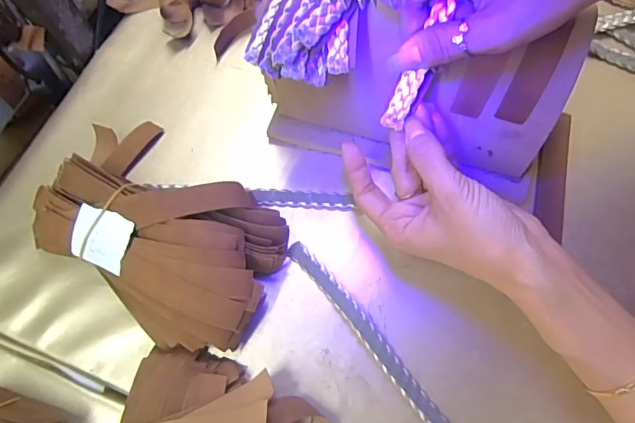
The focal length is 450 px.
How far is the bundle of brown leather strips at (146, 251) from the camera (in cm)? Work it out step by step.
Edges: (61, 164), (254, 314)
Actual size ≈ 17.3 cm
Size in pixels = √((254 − 61)² + (314 − 164)²) = 244 px
Distance from the camera = focal length × actual size ÷ size in pixels = 450 × 17.3 ÷ 244 = 31.9 cm
